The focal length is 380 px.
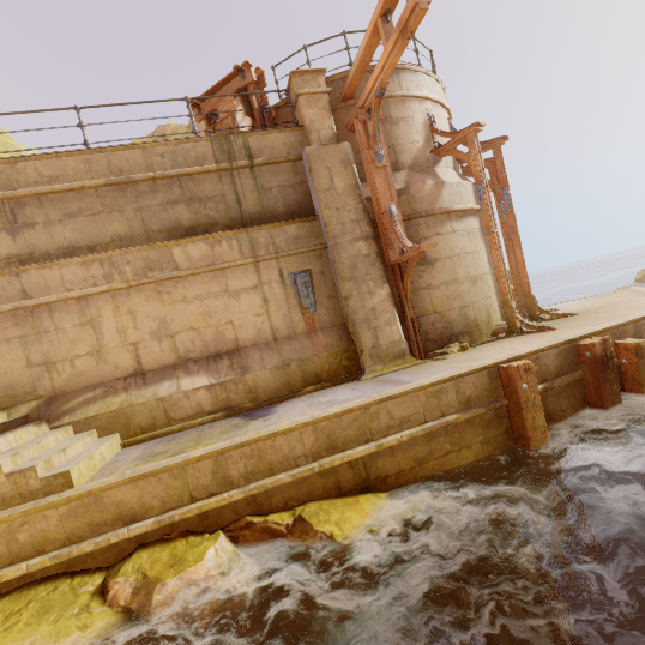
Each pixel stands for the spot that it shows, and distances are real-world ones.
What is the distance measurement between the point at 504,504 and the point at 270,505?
404 cm

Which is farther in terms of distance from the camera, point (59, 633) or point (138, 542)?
point (138, 542)

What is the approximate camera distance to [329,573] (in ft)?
16.2

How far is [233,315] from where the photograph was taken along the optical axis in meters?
8.43

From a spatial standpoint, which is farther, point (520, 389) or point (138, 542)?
point (520, 389)

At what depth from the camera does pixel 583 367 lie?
679 cm

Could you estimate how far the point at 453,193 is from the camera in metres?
9.50

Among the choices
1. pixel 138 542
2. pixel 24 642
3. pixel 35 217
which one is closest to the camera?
pixel 24 642

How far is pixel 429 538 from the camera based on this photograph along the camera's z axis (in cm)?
558

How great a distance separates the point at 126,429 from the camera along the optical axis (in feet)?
24.6

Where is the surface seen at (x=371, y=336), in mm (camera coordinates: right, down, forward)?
(1085, 320, 8402)

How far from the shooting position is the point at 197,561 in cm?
487

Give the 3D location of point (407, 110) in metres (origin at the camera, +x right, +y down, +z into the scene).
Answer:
(2.10, -5.18, 9.67)

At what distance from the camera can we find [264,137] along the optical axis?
9.00 meters

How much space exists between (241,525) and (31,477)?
283 cm

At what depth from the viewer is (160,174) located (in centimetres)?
836

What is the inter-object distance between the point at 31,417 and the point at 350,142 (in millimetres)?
8904

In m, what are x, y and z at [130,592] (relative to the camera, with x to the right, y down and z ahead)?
(-2.40, 3.39, 4.74)

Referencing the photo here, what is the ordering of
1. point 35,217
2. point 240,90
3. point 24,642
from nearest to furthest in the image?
point 24,642
point 35,217
point 240,90

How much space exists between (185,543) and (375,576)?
2.68m

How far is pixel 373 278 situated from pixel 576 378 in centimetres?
445

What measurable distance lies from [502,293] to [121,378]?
8658mm
